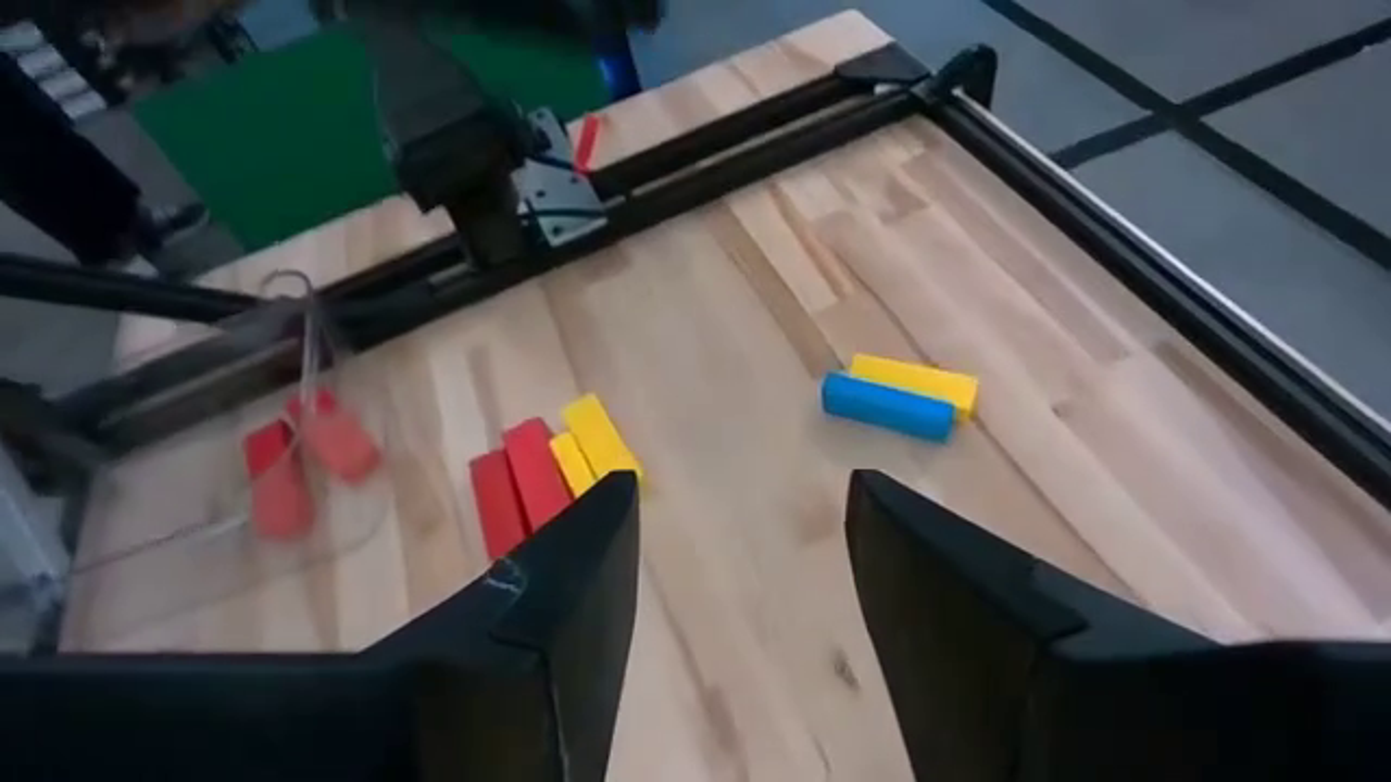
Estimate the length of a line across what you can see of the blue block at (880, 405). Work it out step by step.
Physical size ~ 7.5 cm
Opposite edges: (823, 390), (951, 424)
Size in pixels = sqrt((951 - 823)**2 + (424 - 390)**2) = 132 px
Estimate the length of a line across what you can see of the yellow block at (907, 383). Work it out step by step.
Physical size ~ 7.4 cm
Opposite edges: (850, 369), (974, 400)
Size in pixels = sqrt((974 - 850)**2 + (400 - 369)**2) = 128 px
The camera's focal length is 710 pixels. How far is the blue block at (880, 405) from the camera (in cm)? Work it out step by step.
Distance from the camera = focal length * physical size / size in pixels = 710 * 7.5 / 132 = 40.3 cm
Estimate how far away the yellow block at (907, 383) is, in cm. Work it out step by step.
Distance from the camera = focal length * physical size / size in pixels = 710 * 7.4 / 128 = 41.0 cm
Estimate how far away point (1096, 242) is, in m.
0.47
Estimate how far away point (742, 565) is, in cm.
39.6
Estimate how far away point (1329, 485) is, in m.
0.36
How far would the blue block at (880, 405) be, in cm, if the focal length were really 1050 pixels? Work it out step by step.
Distance from the camera = focal length * physical size / size in pixels = 1050 * 7.5 / 132 = 59.7 cm
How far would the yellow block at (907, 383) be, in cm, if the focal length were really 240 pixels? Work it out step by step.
Distance from the camera = focal length * physical size / size in pixels = 240 * 7.4 / 128 = 13.9 cm
